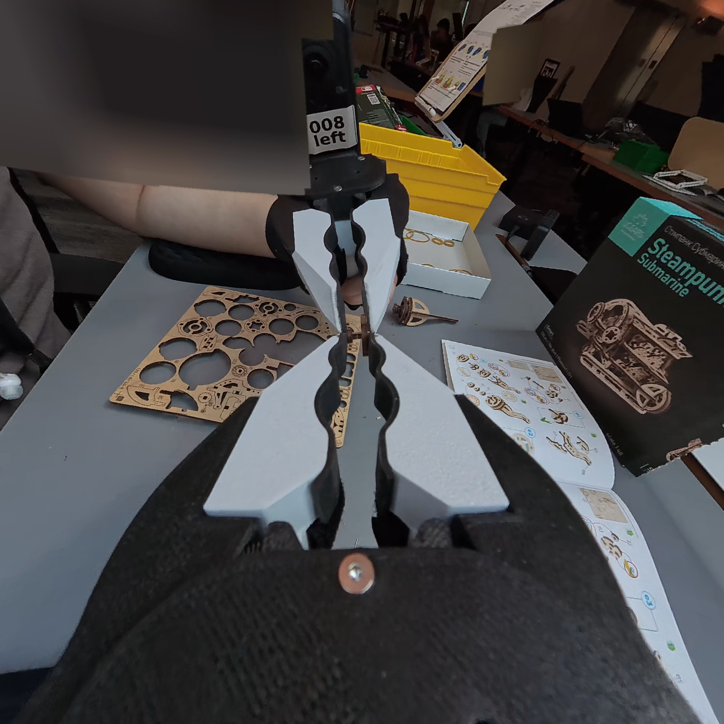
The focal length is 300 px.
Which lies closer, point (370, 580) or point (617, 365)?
point (370, 580)

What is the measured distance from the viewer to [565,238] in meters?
2.127

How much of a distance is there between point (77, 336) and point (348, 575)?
1.113 ft

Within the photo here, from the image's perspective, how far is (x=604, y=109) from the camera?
15.929ft

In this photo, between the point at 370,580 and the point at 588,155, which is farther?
the point at 588,155

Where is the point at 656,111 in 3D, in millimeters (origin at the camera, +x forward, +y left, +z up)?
(2367, -2293, 1949)

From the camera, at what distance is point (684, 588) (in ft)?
0.729

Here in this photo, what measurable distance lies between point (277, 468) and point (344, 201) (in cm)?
19.5

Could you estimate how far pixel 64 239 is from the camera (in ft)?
4.900

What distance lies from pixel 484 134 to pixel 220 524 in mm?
4387

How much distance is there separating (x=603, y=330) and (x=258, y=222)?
15.11 inches

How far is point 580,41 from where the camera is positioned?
168.40 inches

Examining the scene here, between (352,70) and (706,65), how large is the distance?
84.04 inches

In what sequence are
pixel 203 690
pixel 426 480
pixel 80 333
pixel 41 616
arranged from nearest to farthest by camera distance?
pixel 203 690
pixel 426 480
pixel 41 616
pixel 80 333

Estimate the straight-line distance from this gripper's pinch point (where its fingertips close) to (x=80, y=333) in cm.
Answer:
28.0

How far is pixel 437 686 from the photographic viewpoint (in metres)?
0.039

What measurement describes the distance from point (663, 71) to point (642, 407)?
280.92 inches

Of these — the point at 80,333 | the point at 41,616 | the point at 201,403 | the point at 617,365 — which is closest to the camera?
the point at 41,616

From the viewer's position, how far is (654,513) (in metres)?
0.259

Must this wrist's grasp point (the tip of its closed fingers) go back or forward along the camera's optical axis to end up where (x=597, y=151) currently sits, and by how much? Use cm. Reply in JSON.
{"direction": "forward", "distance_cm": 167.4}

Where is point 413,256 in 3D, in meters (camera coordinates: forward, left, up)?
(0.488, -0.083, 0.170)

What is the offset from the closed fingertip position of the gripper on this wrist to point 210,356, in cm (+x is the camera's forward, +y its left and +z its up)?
(12.9, 13.8, -0.8)

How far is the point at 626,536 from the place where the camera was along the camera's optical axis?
0.233 meters

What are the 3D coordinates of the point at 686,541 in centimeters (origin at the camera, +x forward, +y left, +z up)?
(24.8, -26.5, -14.6)

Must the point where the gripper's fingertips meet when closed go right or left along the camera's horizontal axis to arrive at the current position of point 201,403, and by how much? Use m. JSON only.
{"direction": "left", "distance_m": 0.125}

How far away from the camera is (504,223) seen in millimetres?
632

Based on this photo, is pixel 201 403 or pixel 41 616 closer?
pixel 41 616
